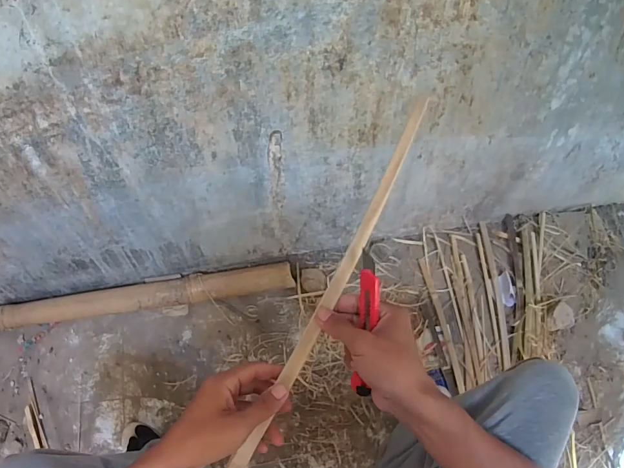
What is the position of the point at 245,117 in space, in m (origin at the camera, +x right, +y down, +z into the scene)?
(-0.104, -0.193, 0.633)

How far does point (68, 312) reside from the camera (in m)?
0.81

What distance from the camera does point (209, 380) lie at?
0.34 metres

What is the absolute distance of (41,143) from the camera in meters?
0.54

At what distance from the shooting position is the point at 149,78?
52.1 cm

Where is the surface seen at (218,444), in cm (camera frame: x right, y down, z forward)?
(-7.5, 18.0, 30.2)

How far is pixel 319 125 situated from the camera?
684 millimetres

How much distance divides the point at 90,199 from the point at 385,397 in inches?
24.69

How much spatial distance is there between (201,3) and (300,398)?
734 mm

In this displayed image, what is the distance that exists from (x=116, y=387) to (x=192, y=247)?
37.0cm

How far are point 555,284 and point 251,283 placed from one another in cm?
81.3

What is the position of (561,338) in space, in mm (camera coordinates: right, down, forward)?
(657, 236, 854)

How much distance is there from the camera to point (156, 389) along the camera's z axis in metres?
0.78

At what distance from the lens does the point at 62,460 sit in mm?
318

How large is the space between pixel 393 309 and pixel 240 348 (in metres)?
0.55

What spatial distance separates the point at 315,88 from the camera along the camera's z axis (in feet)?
2.02

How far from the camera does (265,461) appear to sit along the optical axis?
0.71 m
